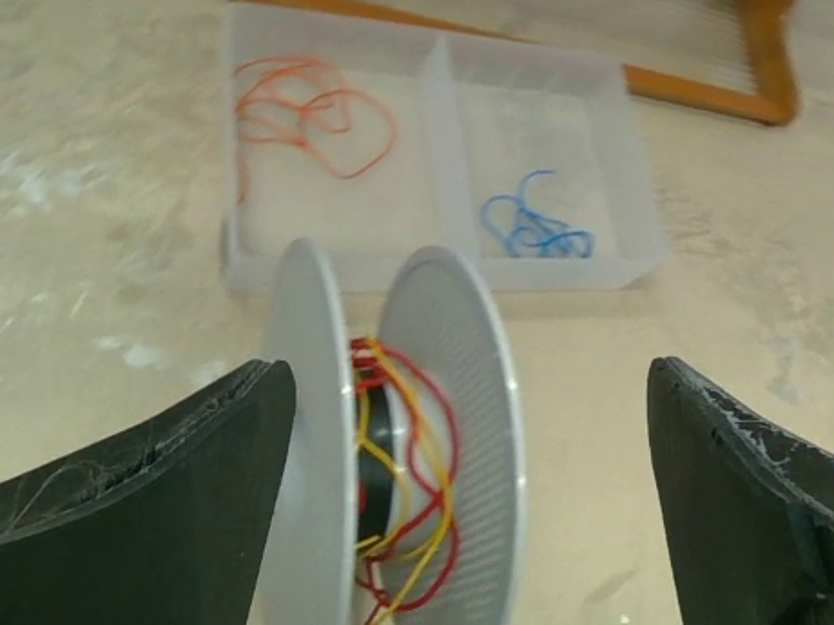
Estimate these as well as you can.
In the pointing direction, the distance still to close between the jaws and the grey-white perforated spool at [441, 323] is 0.131 meters.
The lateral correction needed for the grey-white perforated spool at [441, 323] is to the left.
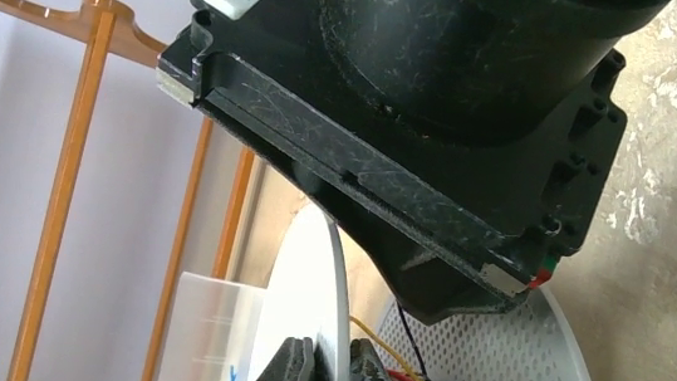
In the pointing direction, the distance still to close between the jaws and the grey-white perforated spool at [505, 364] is 0.019 meters.
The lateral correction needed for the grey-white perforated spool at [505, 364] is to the right.
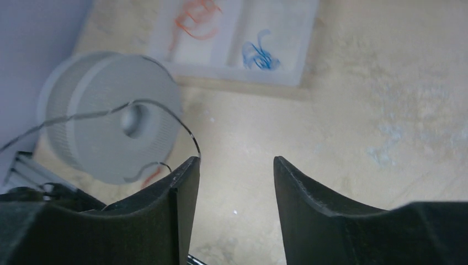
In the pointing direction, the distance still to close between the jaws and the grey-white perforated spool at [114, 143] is 0.121 meters.
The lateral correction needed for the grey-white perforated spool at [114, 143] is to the left.
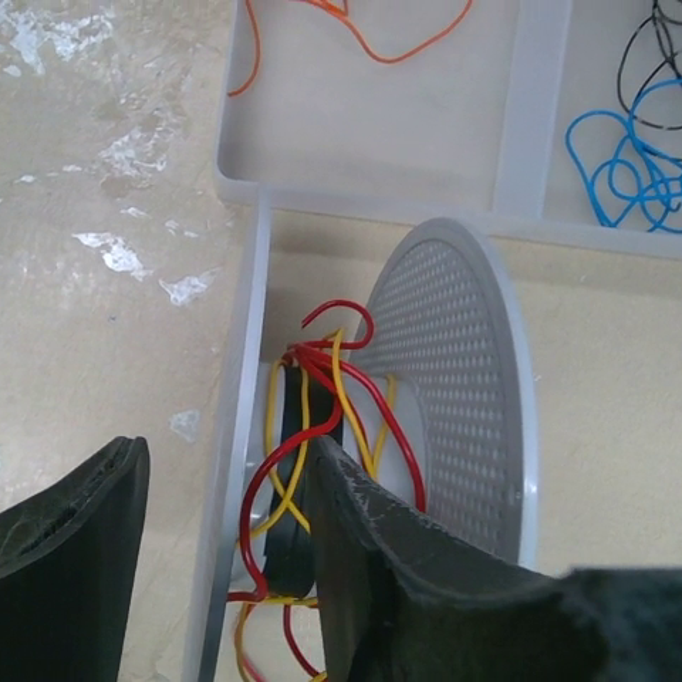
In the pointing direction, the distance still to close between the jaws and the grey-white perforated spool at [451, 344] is 0.038 meters.
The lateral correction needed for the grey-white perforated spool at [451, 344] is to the right.
